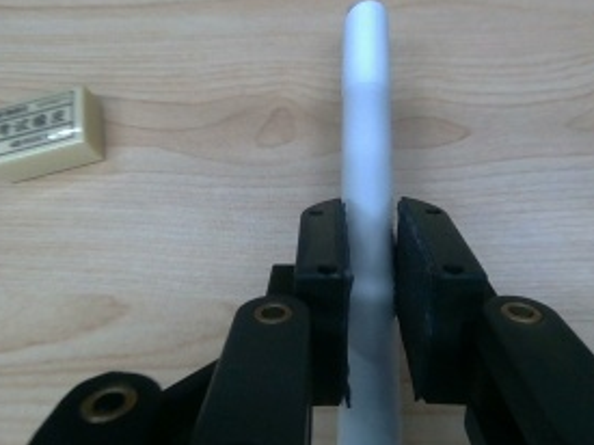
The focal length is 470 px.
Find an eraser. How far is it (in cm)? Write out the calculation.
Position in the image: (42, 130)
Edges: (34, 101), (51, 174)
Apparent size = sqrt((51 - 34)^2 + (174 - 101)^2) = 75 px
Actual size: about 2.3 cm
Depth = focal length * actual size / apparent size = 470 * 2.3 / 75 = 14.4 cm
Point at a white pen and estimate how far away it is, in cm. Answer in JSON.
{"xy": [366, 124], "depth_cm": 10.6}
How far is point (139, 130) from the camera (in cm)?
15.3
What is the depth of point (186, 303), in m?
0.130
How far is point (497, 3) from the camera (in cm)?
15.7
